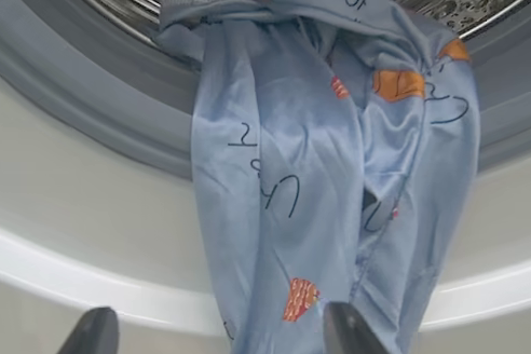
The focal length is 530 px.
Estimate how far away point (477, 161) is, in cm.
21.1
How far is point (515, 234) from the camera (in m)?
0.24
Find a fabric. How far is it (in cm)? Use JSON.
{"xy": [337, 104], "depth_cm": 22.0}
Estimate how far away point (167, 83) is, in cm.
23.1
